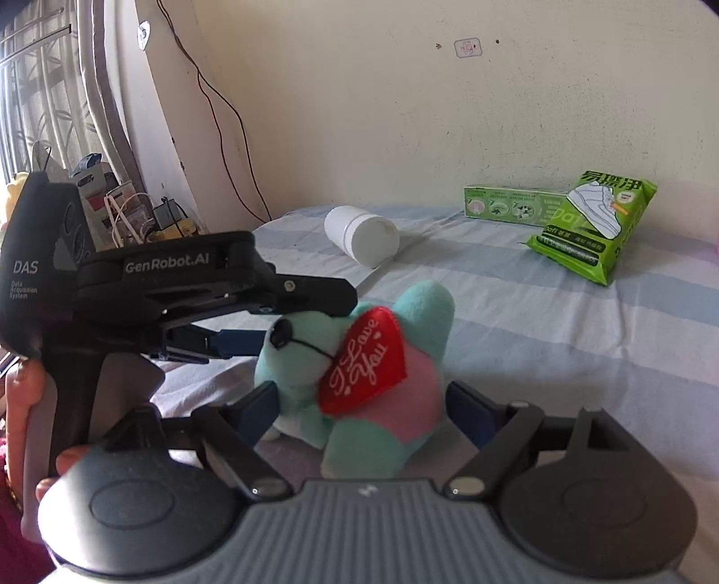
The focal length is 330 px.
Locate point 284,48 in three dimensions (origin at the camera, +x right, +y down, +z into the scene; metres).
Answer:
(-0.145, -0.456, 0.438)

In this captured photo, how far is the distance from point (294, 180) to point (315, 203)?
6.8 cm

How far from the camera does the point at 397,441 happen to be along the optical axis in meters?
0.117

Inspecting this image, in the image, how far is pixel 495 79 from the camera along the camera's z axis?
30.1 centimetres

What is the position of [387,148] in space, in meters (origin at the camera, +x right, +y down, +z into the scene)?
(0.030, -0.241, 0.457)

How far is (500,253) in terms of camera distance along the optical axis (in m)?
0.279

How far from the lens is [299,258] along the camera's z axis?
383 millimetres

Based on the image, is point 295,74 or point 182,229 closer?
point 295,74

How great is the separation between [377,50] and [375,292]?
356 millimetres

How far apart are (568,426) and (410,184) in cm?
45.1

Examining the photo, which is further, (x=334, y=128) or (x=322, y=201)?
(x=322, y=201)

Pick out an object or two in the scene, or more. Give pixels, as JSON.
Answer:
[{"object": "teal plush toy", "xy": [360, 387]}]

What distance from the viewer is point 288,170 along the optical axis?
62.0cm

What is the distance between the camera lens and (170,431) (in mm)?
73

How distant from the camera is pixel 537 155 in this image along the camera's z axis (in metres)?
0.328

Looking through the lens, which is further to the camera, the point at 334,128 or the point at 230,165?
the point at 230,165

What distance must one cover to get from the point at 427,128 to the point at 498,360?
1.166ft

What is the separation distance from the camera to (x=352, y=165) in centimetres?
51.7
